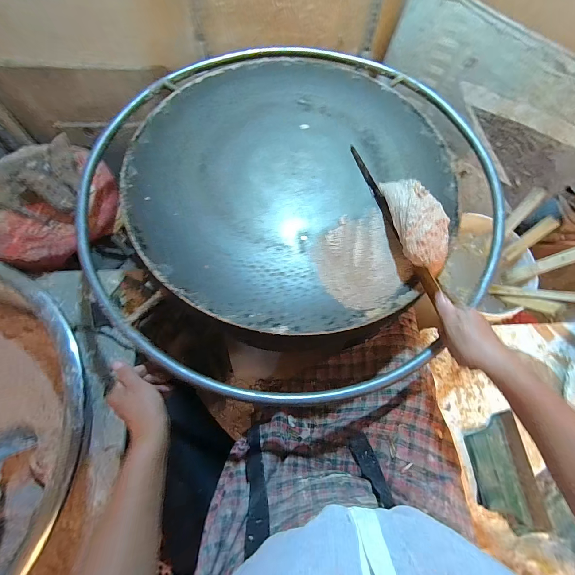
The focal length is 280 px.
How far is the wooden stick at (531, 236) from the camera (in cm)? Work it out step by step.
Edges: (502, 260), (556, 218)
True span ≈ 17.3 cm
Span in the image = √((556 − 502)² + (260 − 218)²) = 68 px
Distance = focal length × true span ÷ span in the image = 280 × 17.3 ÷ 68 = 71.2 cm
